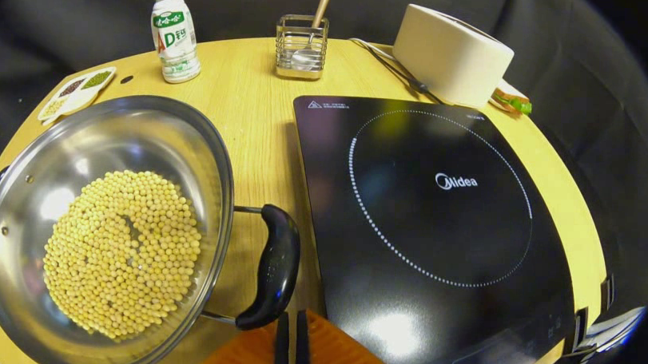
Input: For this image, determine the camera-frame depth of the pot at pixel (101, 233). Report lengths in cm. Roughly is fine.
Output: about 16 cm
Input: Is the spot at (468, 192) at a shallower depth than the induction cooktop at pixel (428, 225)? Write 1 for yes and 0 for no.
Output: 0
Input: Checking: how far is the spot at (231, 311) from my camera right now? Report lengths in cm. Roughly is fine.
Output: about 16 cm
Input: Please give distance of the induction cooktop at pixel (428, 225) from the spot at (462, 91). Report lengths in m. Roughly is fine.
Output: about 0.31 m
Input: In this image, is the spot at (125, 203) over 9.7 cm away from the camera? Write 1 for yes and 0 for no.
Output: 1
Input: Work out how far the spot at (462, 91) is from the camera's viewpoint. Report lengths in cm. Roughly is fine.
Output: about 35 cm
